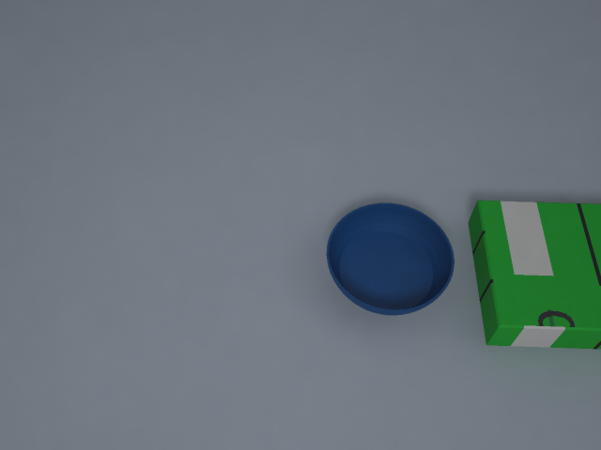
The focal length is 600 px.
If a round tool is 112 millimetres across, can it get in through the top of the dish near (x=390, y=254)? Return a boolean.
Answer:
False
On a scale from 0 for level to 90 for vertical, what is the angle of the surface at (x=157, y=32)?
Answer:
0°
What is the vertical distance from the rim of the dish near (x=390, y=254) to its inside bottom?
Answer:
14 millimetres
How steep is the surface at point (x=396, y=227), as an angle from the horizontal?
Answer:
60°
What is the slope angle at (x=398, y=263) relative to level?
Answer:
0°
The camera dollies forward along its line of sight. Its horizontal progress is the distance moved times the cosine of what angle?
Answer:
56°
